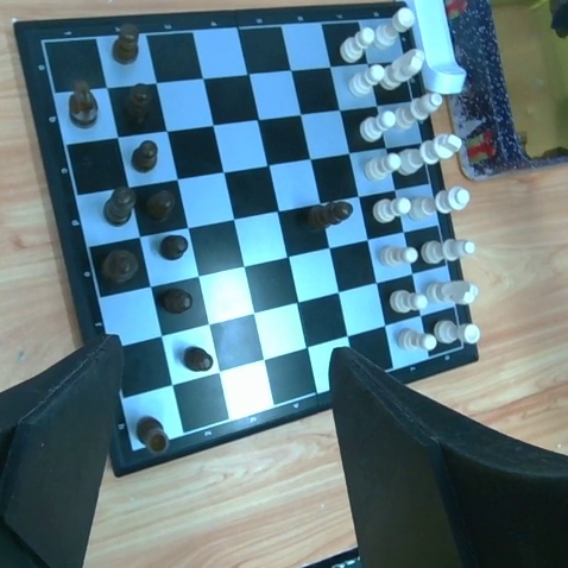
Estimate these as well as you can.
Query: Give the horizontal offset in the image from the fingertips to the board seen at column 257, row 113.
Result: Roughly 0.017 m right.
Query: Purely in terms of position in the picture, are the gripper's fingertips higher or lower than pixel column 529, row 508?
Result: In the picture, the gripper's fingertips appear higher than pixel column 529, row 508.
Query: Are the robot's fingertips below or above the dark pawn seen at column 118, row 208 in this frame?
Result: In the frame, the robot's fingertips are below the dark pawn seen at column 118, row 208.
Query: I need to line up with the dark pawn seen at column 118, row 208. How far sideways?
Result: Around 0.061 m left.
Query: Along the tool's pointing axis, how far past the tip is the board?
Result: Approx. 0.232 m.
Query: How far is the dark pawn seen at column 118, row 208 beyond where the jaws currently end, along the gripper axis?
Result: 0.130 m forward.
